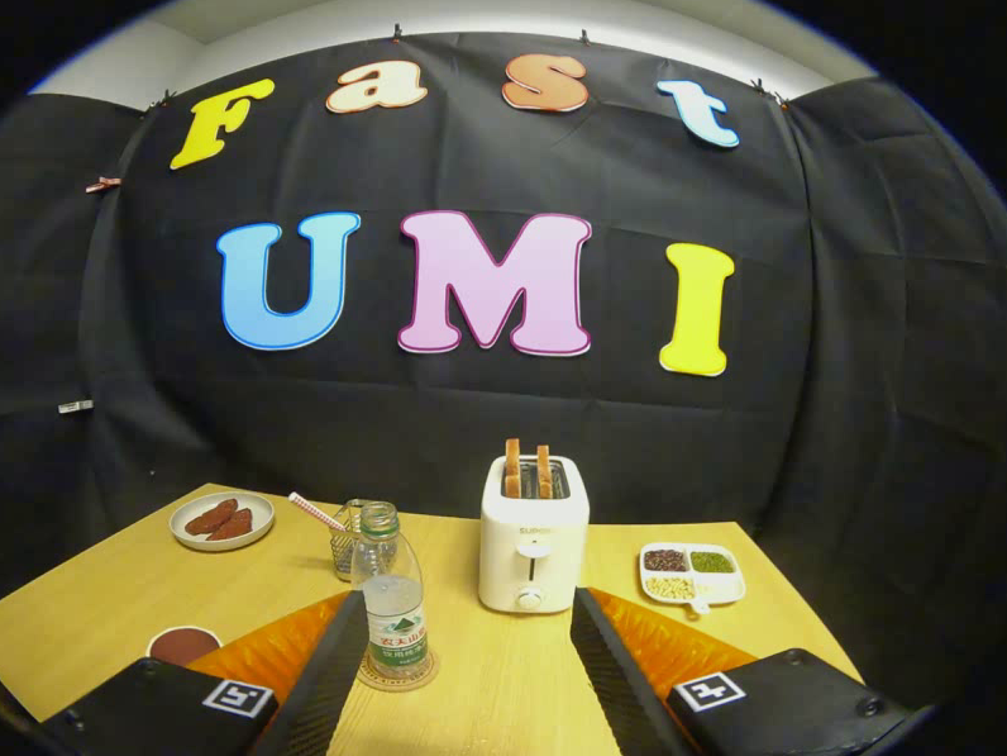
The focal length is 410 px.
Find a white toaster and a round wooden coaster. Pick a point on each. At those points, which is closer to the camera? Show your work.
White toaster: pixel (535, 527), depth ≈ 41.4 cm
Round wooden coaster: pixel (394, 685), depth ≈ 32.3 cm
Depths: 32.3 < 41.4
Closer: round wooden coaster
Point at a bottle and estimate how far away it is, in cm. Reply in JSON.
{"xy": [389, 580], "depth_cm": 29.5}
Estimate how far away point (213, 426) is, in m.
0.813
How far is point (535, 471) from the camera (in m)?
0.560
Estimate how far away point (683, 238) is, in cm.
63.1
